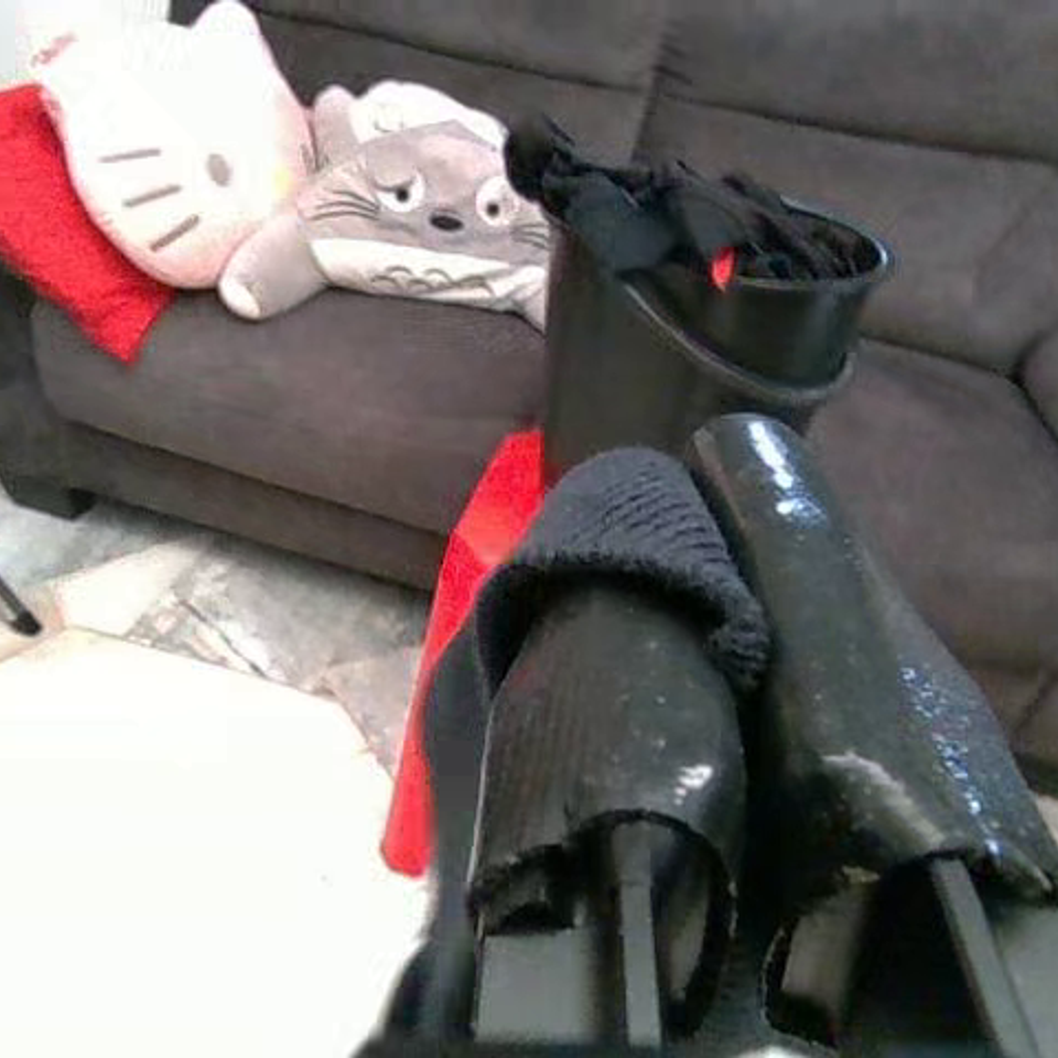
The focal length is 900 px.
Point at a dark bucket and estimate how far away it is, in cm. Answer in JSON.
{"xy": [660, 351], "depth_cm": 69.7}
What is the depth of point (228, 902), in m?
0.962
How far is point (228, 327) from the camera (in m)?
1.147
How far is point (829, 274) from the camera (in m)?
0.669
